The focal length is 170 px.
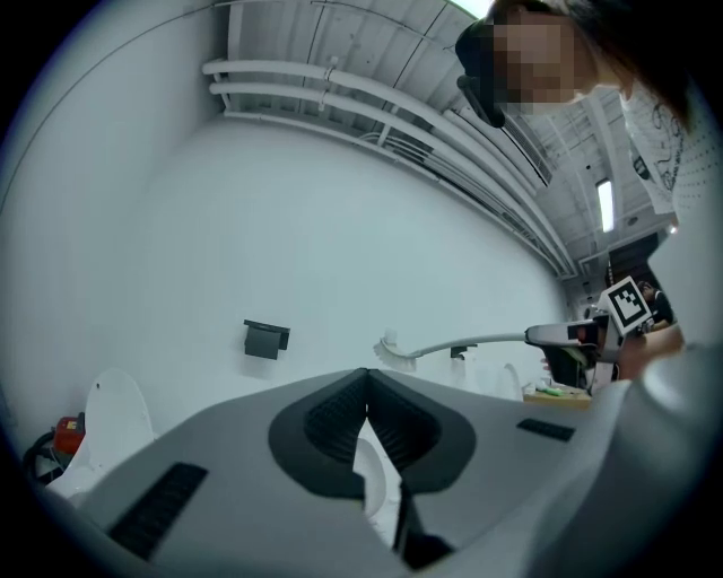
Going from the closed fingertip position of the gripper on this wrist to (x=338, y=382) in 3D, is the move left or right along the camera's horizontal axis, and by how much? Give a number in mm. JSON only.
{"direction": "left", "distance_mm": 22}

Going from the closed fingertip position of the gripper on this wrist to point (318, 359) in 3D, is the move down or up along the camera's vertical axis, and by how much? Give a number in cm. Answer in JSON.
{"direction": "down", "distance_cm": 26.7}

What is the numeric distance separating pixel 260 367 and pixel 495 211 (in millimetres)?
2622

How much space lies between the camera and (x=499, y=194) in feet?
4.345

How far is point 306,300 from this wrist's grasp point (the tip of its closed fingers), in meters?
0.717

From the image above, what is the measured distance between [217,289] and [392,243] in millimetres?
978

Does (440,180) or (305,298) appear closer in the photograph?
(305,298)

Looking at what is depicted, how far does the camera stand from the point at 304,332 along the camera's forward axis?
733 mm

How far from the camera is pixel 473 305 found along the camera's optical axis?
1175mm

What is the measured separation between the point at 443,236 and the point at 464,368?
991 mm

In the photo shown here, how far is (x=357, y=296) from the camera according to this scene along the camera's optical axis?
2.839ft

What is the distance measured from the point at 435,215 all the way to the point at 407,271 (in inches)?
25.95

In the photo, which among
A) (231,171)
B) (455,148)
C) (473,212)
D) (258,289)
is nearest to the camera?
(258,289)

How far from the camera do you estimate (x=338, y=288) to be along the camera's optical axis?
841mm

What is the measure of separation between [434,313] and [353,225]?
731mm

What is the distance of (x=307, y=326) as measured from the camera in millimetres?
744

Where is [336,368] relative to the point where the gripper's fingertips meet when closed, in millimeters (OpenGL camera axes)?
(-132, -316, -626)

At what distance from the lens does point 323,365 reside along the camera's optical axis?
0.722 meters

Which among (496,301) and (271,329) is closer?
(271,329)

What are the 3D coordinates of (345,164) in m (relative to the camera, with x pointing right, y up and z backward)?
(-0.133, 0.920, -1.096)

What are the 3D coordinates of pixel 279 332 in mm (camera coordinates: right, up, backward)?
(-319, -169, -604)

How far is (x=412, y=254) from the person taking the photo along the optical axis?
107.3 centimetres

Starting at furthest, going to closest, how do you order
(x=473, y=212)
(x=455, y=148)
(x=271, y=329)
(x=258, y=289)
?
(x=473, y=212)
(x=455, y=148)
(x=258, y=289)
(x=271, y=329)

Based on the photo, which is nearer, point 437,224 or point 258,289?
point 258,289

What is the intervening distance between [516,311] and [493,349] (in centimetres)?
68.3

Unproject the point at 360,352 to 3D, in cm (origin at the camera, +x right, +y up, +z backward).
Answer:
(-1.1, -31.2, -79.4)

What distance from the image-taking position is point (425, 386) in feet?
0.275
